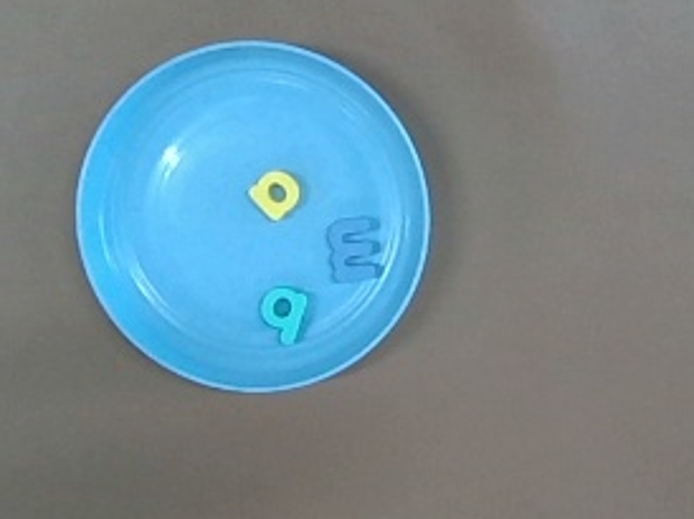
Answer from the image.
- Find the distance between pixel (502, 49) and the camera.
- 55.6 cm
- Determine the distance from pixel (487, 87) to pixel (543, 434).
- 21.0 cm
- How far is pixel (322, 312) from pixel (596, 77)?
- 21.0 cm
- Looking at this photo, what's the depth of pixel (543, 434)?
- 58.7 cm
